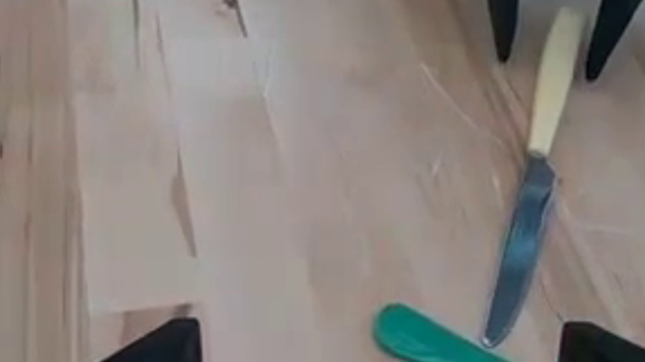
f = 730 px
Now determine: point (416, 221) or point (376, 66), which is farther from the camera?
point (376, 66)
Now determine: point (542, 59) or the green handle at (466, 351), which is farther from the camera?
point (542, 59)
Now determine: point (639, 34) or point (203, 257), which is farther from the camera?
point (639, 34)
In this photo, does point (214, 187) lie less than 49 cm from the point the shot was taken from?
Yep
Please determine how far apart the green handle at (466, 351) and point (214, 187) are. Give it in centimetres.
12.7
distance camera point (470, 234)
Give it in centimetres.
32.6
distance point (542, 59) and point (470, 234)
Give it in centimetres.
13.2
